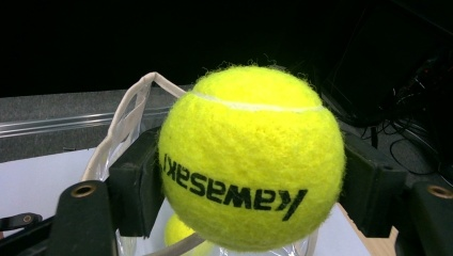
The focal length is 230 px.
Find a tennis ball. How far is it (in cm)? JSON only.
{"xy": [250, 145], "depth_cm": 6.2}
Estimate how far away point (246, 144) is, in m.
0.06
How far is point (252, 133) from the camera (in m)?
0.06
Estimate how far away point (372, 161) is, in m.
0.07
